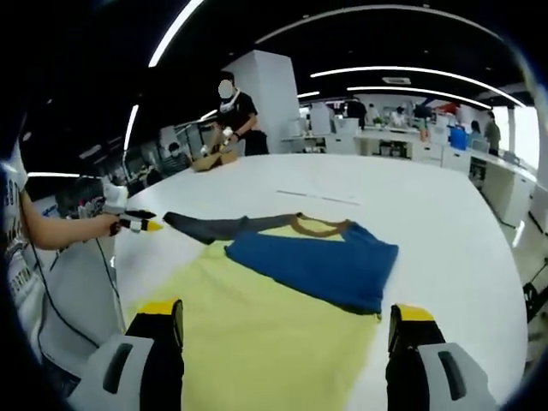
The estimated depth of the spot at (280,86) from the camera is 279.9 cm.
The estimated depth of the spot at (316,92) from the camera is 478.3 cm.
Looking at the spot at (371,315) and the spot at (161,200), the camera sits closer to the spot at (371,315).
